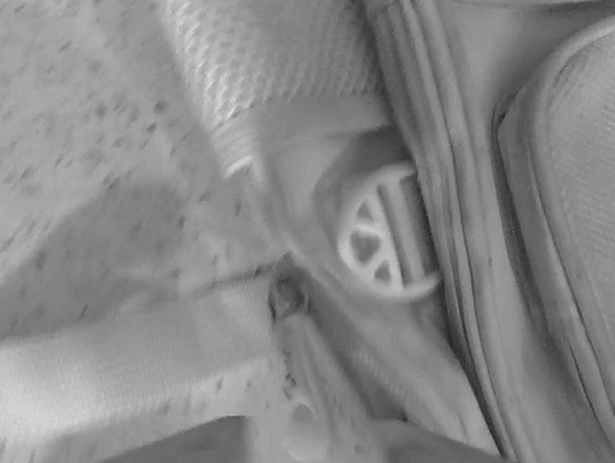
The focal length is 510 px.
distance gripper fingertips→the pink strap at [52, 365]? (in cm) About 8.2 centimeters
